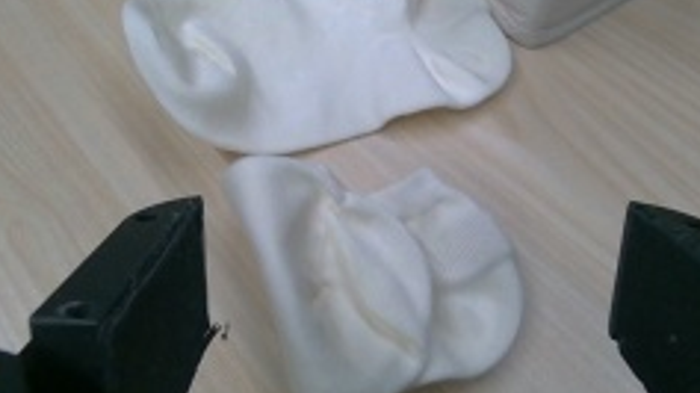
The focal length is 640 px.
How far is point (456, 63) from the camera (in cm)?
26.1
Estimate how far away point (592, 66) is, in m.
0.266
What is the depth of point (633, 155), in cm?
24.6
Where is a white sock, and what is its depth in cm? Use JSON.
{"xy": [282, 66], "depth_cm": 26.2}
